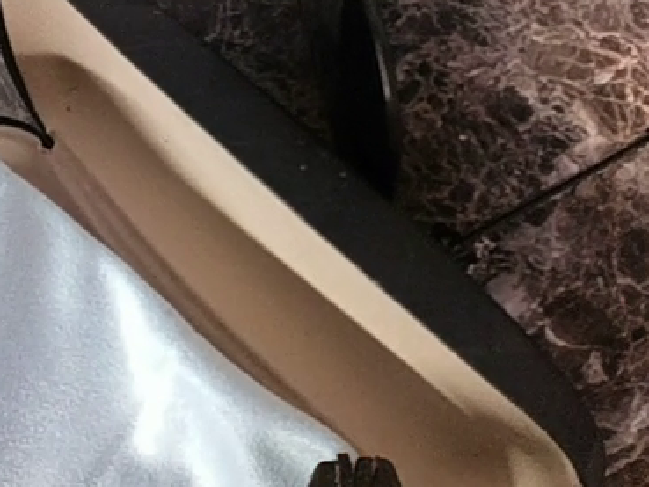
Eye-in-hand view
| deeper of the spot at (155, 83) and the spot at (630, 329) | spot at (630, 329) |
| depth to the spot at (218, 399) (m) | 0.103 |
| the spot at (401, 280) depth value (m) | 0.076 |
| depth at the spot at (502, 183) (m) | 0.118 |
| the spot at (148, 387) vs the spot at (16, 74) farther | spot at (16, 74) |
